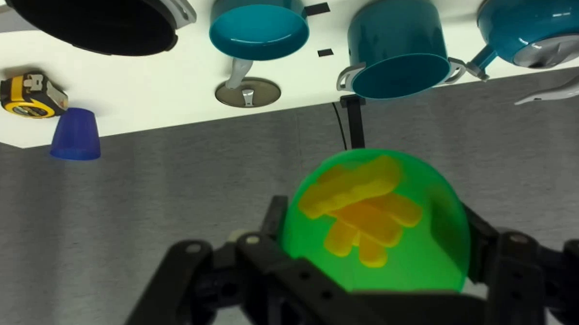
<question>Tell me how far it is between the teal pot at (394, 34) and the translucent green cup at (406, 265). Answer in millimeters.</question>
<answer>approx. 294 mm</answer>
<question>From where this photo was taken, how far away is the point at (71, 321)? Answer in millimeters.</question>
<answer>approx. 1127 mm</answer>
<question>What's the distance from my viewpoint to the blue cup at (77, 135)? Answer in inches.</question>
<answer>approx. 23.2 in</answer>
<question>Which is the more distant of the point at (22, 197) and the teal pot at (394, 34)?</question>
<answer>the point at (22, 197)</answer>
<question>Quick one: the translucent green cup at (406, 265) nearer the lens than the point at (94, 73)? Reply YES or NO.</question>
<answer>YES</answer>
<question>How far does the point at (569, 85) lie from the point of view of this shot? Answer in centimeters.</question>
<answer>approx. 37.9 cm</answer>
